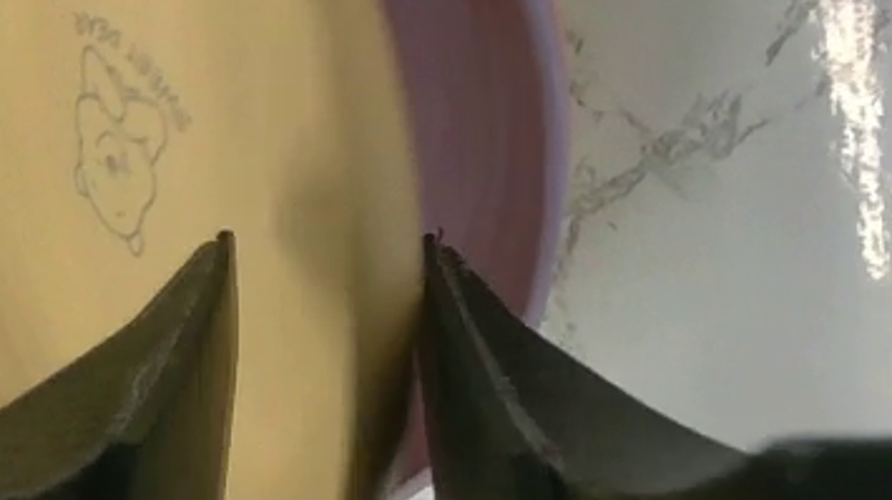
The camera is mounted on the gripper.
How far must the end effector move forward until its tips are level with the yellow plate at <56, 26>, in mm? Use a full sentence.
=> The axial distance from the jaws to the yellow plate at <56, 26> is 73 mm.
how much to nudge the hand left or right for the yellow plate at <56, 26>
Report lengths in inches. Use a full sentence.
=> Laterally, the yellow plate at <56, 26> lies away from the gripper tips by 2.3 in to the left.
